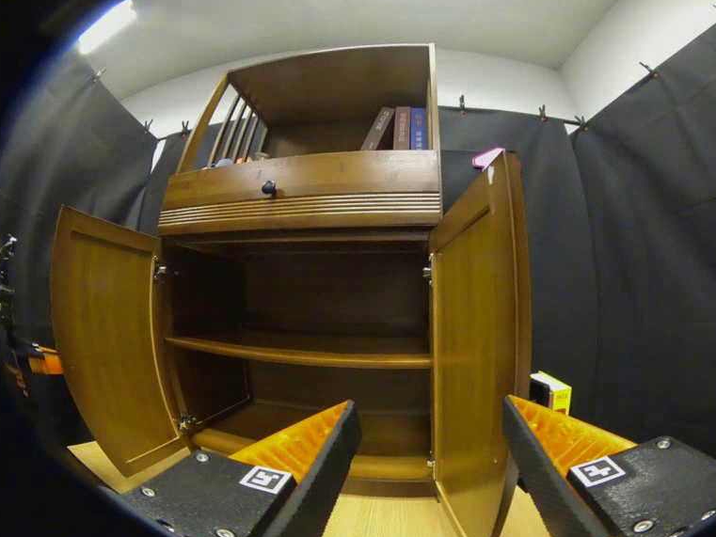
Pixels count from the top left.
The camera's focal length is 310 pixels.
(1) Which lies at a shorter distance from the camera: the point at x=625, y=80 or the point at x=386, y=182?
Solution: the point at x=386, y=182
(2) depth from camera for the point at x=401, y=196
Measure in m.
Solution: roughly 0.467 meters
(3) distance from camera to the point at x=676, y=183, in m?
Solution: roughly 0.474 meters
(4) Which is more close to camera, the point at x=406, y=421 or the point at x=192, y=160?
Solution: the point at x=192, y=160
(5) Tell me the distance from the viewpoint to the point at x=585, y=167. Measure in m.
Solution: roughly 0.946 meters
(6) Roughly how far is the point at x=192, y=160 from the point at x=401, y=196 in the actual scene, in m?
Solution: roughly 0.533 meters
